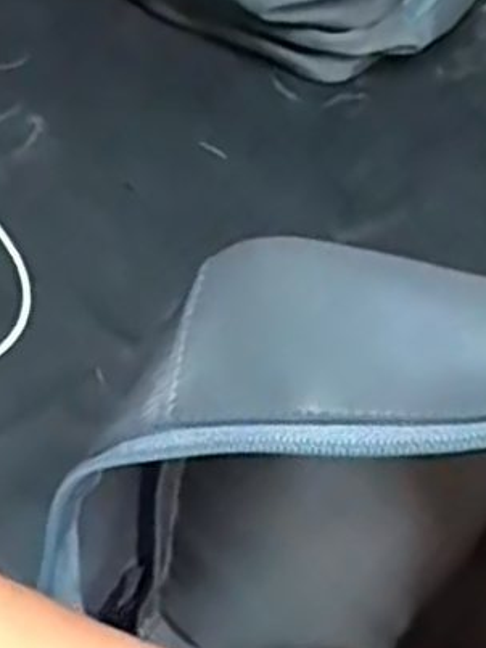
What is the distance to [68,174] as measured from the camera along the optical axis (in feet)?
1.952

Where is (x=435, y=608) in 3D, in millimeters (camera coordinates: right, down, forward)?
(63, 93, 349)

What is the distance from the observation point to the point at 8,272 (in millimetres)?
551

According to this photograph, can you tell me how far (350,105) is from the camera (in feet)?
2.156

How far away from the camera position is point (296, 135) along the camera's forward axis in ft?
2.081

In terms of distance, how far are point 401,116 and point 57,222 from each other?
0.226 meters

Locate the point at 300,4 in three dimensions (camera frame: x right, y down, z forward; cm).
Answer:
(3.2, -18.4, 61.7)

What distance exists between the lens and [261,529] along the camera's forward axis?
14.69 inches

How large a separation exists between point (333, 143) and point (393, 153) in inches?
1.40

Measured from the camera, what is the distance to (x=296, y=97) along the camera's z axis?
2.153 feet

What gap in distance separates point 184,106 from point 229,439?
41.7 cm

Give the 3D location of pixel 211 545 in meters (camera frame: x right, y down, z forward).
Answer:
(-0.012, 0.080, 0.381)

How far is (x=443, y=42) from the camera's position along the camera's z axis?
0.695 meters

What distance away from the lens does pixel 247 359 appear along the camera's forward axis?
10.78 inches

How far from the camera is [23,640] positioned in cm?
25.2
